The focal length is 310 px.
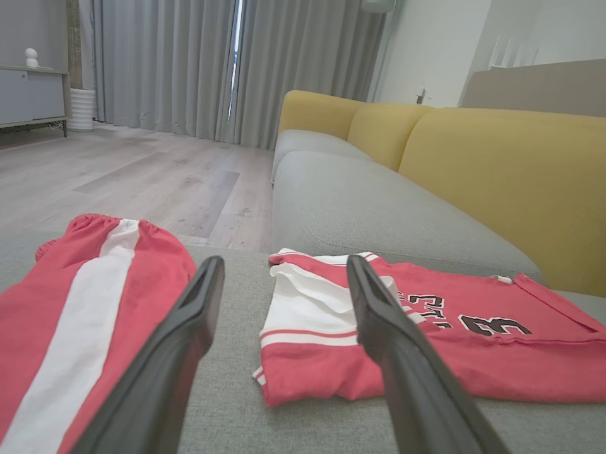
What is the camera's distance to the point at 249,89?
3.384 m

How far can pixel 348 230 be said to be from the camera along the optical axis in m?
0.635

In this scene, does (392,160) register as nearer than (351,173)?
No

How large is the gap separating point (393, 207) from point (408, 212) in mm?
38

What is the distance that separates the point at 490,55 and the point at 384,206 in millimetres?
1490

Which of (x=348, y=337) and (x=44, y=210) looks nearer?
(x=348, y=337)

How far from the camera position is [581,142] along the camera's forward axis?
0.728 meters

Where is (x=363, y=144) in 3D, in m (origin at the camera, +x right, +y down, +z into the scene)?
(0.431, -0.582, 2.242)

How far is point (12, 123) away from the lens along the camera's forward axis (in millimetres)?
1818

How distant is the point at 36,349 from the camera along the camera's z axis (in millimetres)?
174

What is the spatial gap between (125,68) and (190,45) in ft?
2.432

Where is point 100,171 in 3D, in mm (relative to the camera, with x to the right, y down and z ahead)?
(-1194, -329, 1753)

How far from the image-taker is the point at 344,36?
3295mm

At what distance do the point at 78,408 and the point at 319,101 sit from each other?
2794 mm

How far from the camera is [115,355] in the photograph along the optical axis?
182mm

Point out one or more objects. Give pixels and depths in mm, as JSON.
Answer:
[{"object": "shorts", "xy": [6, 366], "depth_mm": 161}, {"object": "jersey", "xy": [515, 367], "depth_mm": 262}]

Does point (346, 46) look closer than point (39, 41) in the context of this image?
No

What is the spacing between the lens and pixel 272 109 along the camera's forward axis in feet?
11.417
